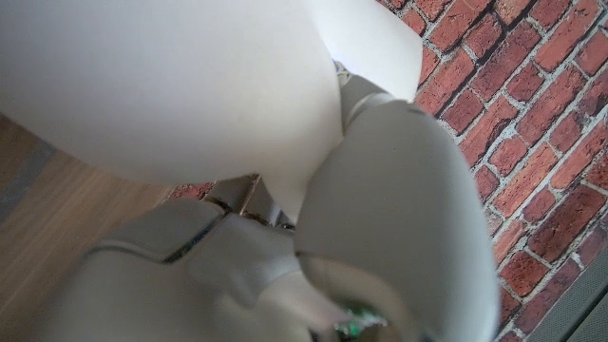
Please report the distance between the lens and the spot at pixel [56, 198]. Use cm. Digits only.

25.9

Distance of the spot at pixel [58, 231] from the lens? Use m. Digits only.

0.294

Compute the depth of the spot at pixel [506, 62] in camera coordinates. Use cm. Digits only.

47.2

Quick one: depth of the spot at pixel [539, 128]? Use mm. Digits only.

477

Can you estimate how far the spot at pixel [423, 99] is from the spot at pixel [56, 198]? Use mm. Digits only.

630

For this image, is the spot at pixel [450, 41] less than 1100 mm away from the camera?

Yes.

